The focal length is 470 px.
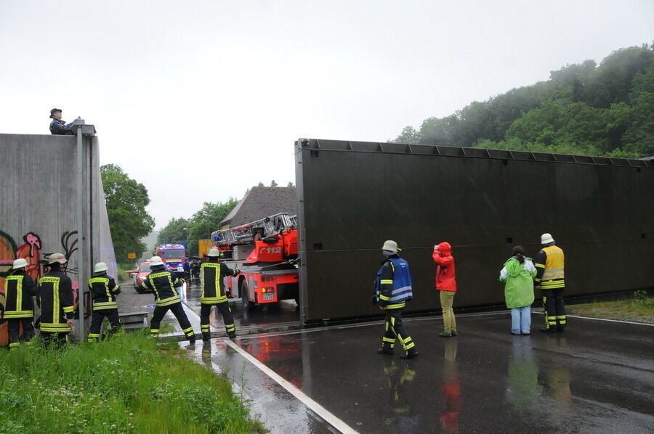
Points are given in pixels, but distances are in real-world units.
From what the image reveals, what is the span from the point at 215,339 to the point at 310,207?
11.6ft

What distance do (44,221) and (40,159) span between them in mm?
1164

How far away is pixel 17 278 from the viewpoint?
24.0ft

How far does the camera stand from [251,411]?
500cm

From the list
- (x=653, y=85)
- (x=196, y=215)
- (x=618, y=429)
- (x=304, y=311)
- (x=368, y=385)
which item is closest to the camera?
(x=618, y=429)

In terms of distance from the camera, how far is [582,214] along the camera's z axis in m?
14.2

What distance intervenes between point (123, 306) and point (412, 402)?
41.5ft

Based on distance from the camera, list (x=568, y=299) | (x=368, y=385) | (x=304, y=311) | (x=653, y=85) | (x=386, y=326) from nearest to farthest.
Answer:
(x=368, y=385) < (x=386, y=326) < (x=304, y=311) < (x=568, y=299) < (x=653, y=85)

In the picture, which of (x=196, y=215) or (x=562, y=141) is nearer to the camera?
(x=562, y=141)

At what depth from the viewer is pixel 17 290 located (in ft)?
24.0

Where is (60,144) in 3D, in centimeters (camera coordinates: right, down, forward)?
(-500, -136, 875)

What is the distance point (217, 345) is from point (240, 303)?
8308 mm

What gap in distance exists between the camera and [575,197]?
46.4ft

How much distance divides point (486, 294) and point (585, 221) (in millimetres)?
4373

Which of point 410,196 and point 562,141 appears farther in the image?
point 562,141

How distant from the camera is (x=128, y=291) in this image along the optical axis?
2536 cm

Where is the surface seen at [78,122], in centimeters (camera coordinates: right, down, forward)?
(-458, -175, 860)

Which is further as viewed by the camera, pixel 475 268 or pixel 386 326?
pixel 475 268

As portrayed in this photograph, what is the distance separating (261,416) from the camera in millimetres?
4832

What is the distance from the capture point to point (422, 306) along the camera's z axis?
1182 cm

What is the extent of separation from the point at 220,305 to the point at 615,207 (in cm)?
1269

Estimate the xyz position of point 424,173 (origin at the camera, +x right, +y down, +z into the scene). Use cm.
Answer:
(253, -113, 1216)

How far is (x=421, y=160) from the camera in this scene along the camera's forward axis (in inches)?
479
